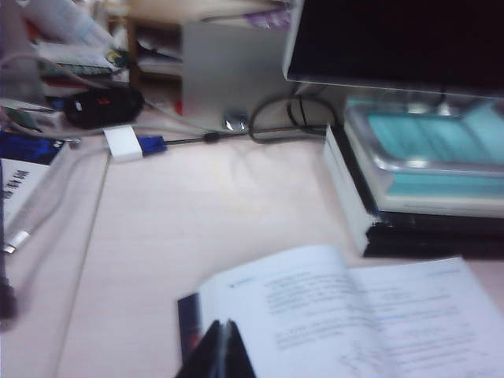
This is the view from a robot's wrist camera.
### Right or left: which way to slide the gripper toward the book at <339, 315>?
Right

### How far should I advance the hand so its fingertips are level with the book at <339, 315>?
0.152 metres

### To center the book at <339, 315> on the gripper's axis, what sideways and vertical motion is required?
0.077 metres right / 0.163 metres down

